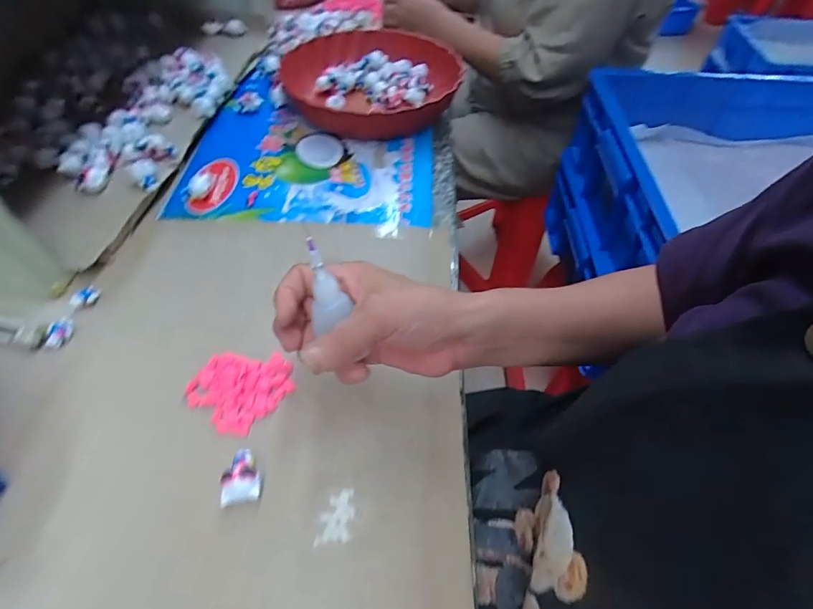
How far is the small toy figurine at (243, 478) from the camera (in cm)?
30.0
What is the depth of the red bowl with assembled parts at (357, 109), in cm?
62.3
